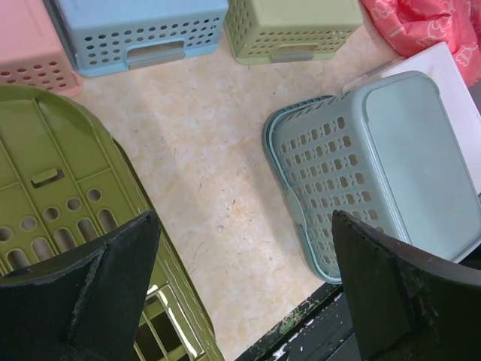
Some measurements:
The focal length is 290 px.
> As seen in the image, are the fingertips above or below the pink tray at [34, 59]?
In the image, the fingertips are below the pink tray at [34, 59].
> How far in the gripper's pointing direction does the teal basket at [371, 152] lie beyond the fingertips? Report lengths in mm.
That'd be 142mm.
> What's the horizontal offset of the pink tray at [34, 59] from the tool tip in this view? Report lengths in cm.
Estimate: 21.1cm to the left.
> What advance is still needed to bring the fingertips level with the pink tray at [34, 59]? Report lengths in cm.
19.3cm along the approach axis.
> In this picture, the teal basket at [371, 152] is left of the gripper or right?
Right!
